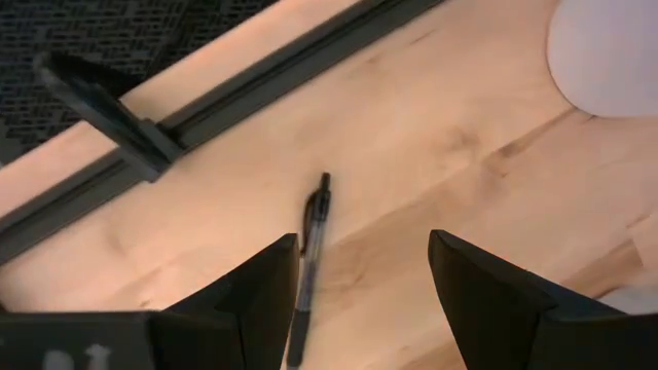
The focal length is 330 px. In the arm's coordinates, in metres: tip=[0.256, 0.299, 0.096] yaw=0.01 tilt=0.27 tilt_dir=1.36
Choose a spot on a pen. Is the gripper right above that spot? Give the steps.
Pen: at (316, 211)
Spot straight below the gripper: (339, 204)
Offset right in the picture ≈ -0.015 m
Offset up in the picture ≈ -0.003 m
Picture right, in the arm's axes = (cos(yaw), sin(yaw)) = (cos(0.01), sin(0.01)) = (1.000, 0.010)
Picture up, in the arm's axes = (-sin(yaw), cos(yaw)) = (-0.010, 1.000)
Move = offset right × picture right + offset up × picture up = -0.015 × (1.000, 0.010) + (-0.003) × (-0.010, 1.000) = (-0.015, -0.003) m
Target = tip + move = (0.256, 0.299) + (-0.015, -0.003) = (0.241, 0.296) m
Length of the move = √((-0.015)² + (-0.003)²) = 0.015 m
Lined up (within 0.02 m)? 0.015 < 0.02, so yes
